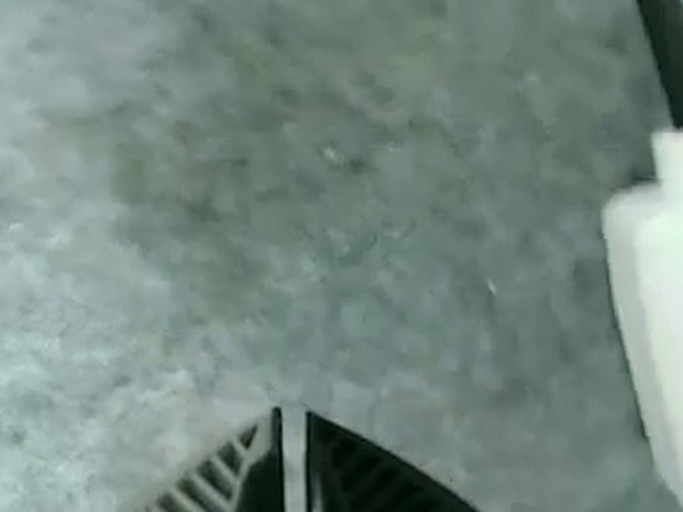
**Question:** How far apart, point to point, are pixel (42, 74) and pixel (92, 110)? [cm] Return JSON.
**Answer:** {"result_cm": 0.8}

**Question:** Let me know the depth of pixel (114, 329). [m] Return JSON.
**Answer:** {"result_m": 0.144}

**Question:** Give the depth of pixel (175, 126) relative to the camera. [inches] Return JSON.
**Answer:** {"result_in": 5.2}

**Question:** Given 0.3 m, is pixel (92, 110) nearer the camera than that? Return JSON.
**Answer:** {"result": true}

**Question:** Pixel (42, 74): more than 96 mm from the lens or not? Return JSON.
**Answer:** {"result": true}

